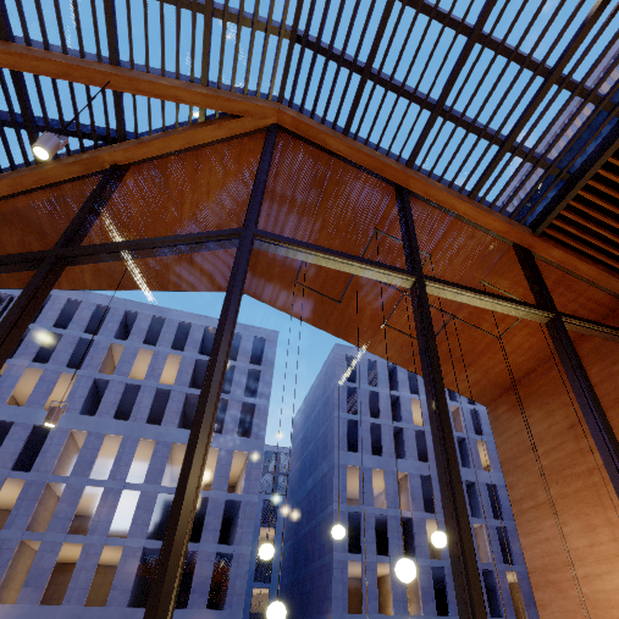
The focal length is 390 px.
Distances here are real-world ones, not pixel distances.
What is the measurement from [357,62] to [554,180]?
3.11 m

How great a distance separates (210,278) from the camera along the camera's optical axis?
850cm

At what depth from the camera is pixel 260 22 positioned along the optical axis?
5.25 metres

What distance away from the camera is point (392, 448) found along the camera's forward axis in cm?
2966

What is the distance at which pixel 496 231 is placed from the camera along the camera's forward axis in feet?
19.0

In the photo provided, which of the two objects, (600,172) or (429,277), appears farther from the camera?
(600,172)

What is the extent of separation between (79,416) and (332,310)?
23.8 m

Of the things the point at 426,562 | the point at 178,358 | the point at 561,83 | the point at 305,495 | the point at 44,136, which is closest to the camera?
the point at 44,136

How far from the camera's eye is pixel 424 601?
75.9ft

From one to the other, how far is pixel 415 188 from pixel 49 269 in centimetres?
477

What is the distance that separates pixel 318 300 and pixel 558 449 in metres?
5.39

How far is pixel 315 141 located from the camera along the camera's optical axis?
19.4 feet

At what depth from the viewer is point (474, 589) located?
2.47 meters

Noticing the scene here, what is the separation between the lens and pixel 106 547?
22.1 meters

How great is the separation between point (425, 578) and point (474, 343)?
24.1 metres

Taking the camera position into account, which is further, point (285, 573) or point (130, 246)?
point (285, 573)

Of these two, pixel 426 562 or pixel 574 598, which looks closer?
pixel 574 598

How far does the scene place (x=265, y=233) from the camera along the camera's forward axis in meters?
4.28

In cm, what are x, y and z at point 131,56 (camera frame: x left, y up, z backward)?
(213, 304, -518)

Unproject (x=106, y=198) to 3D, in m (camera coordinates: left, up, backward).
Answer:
(2.69, 1.46, -5.59)

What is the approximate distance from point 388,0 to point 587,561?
8.25m

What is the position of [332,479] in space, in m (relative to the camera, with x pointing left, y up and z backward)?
(-1.73, -12.25, -27.17)

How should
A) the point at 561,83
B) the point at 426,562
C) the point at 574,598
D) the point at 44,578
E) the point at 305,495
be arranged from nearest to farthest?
1. the point at 561,83
2. the point at 574,598
3. the point at 44,578
4. the point at 426,562
5. the point at 305,495
